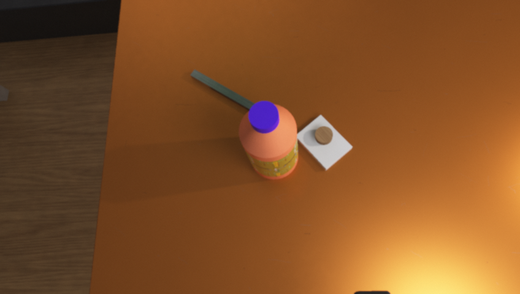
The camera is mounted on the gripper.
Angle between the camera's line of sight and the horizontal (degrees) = 71
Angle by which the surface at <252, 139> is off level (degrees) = 57
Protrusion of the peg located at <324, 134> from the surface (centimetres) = 1
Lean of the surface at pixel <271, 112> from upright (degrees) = 90
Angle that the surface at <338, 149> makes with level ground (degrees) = 0
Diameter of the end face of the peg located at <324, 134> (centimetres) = 2
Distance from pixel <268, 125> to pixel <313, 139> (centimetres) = 15
